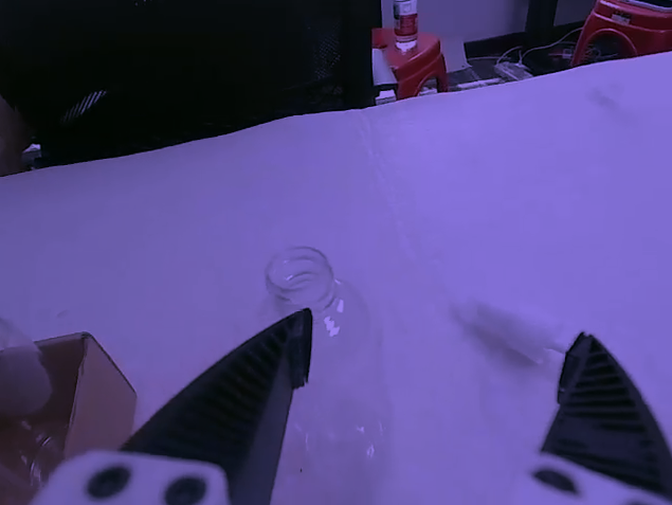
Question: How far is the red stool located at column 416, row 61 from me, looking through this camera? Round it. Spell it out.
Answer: One hundred eight centimetres

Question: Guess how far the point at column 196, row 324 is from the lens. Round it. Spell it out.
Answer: Twenty-nine centimetres

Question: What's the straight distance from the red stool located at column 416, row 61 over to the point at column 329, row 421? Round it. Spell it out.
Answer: One hundred centimetres

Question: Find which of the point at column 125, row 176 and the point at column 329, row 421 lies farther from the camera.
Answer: The point at column 125, row 176

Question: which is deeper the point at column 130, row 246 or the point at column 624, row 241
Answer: The point at column 130, row 246

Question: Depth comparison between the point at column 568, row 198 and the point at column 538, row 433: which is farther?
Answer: The point at column 568, row 198

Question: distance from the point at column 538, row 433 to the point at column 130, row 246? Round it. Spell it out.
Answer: Twenty-nine centimetres

